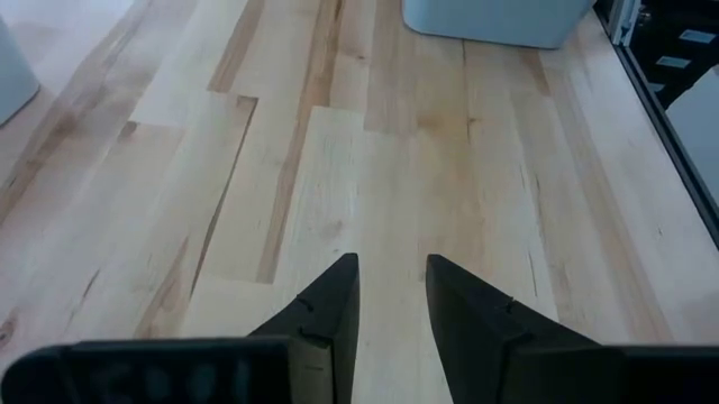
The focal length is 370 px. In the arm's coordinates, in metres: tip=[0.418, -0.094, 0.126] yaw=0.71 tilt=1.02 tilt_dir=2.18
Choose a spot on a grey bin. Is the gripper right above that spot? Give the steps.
Grey bin: at (525, 23)
Going straight down, the gripper lands at: (349, 365)
Offset right in the image ~ 0.165 m
Offset up in the image ~ 0.317 m
Image right, in the arm's axes = (cos(yaw), sin(yaw)) = (cos(0.71), sin(0.71)) = (0.758, 0.652)
Image up, in the arm's axes = (-sin(yaw), cos(yaw)) = (-0.652, 0.758)
Move = offset right * image right + offset up * image up = 0.165 * (0.758, 0.652) + 0.317 * (-0.652, 0.758) = (-0.082, 0.348) m
New position = tip + move = (0.418, -0.094) + (-0.082, 0.348) = (0.336, 0.254) m
Length of the move = sqrt((-0.082)**2 + 0.348**2) = 0.358 m
Lined up (within 0.02 m)? 0.358 >= 0.02, so no
